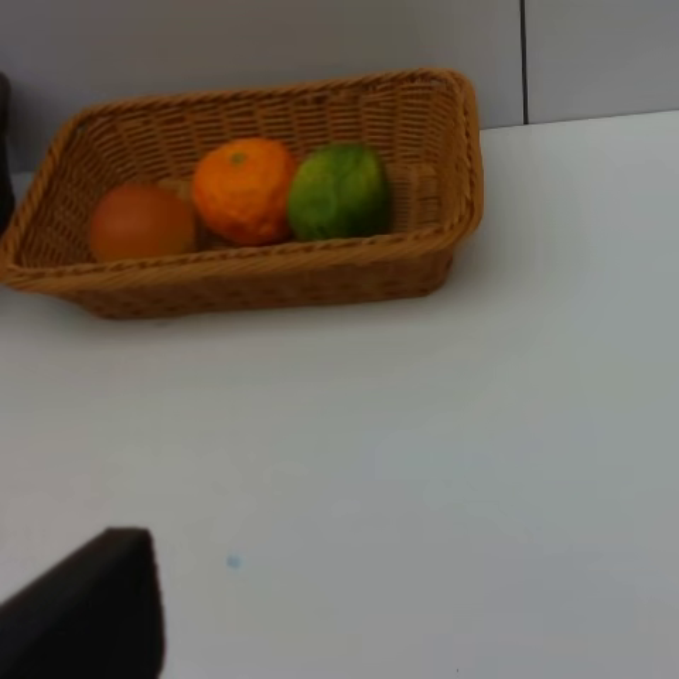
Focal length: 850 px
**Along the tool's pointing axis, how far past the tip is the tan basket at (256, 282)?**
38.9 cm

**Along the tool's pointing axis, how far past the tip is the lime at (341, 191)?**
41.6 cm

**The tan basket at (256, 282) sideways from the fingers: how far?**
left: 12.0 cm

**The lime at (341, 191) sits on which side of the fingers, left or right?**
left

